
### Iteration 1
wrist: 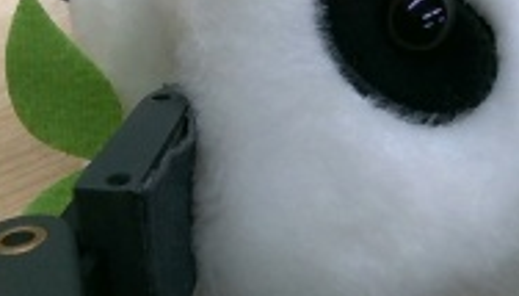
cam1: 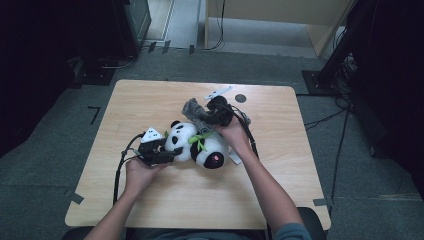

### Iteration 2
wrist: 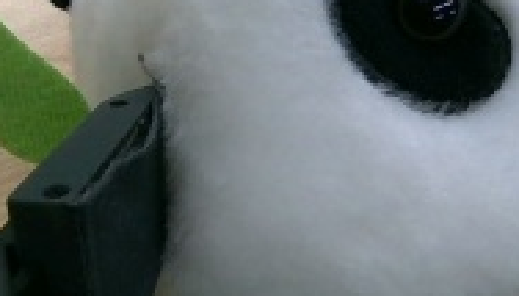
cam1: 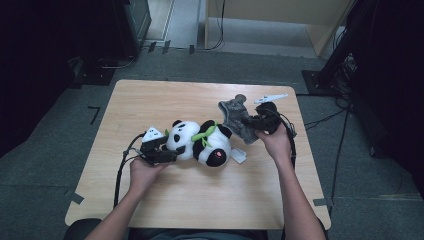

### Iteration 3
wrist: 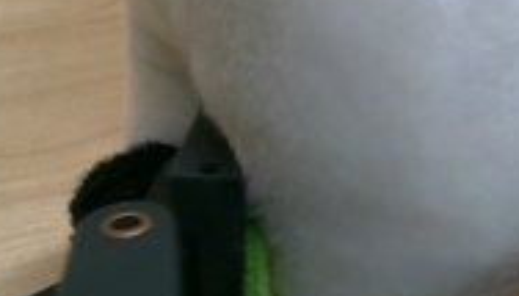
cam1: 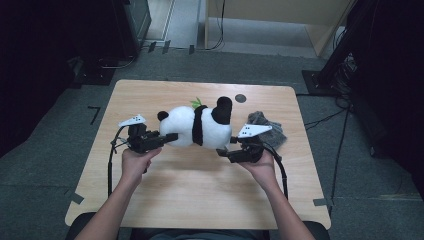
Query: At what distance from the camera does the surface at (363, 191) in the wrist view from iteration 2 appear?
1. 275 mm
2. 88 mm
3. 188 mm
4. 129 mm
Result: 2
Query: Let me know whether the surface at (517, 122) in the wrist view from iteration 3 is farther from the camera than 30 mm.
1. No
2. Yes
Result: 2
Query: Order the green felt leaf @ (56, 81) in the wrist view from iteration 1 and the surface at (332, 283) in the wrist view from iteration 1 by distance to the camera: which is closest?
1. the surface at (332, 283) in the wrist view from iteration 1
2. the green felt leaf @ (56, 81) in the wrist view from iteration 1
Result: 1
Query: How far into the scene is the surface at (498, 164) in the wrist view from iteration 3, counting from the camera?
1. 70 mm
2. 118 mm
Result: 1
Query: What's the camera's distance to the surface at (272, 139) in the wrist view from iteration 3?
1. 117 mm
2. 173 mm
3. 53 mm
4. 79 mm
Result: 4
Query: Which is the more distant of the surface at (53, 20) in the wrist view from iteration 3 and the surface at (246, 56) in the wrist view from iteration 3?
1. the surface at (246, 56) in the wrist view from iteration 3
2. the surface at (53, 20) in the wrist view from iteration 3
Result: 2
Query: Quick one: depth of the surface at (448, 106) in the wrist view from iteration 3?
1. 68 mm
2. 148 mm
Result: 1
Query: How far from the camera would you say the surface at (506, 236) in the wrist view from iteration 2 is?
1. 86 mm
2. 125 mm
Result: 1
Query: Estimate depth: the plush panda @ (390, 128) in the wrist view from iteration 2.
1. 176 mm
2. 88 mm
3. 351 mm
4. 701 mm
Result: 2
